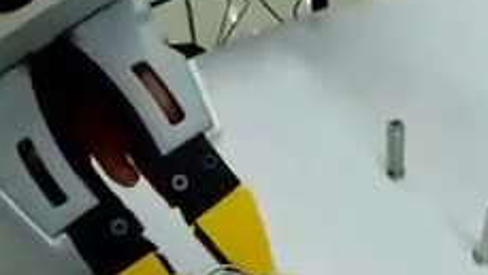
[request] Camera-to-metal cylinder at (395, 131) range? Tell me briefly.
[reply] Around 33.5 cm.
